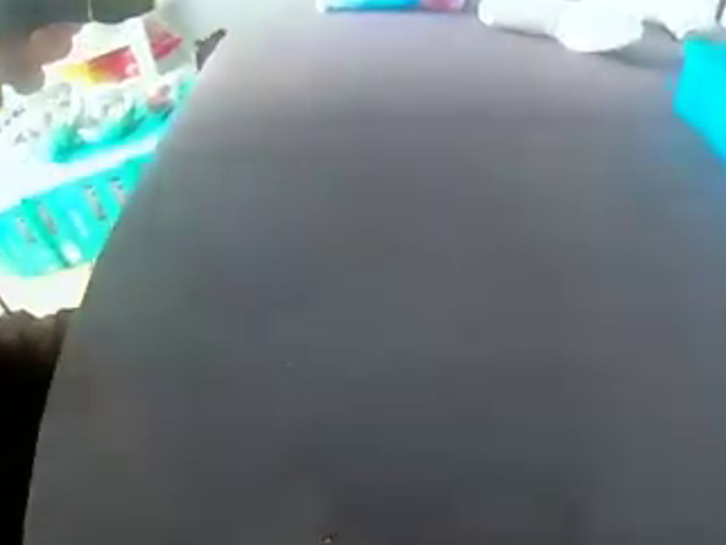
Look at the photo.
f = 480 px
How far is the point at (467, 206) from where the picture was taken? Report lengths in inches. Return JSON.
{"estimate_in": 8.3}
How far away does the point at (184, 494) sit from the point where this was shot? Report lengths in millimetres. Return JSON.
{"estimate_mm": 137}
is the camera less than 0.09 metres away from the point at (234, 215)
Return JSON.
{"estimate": false}
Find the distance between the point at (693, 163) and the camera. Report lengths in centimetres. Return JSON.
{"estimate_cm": 22.8}
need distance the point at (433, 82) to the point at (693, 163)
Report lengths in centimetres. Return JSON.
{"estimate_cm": 17.0}
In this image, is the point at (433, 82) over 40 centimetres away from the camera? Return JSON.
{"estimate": false}
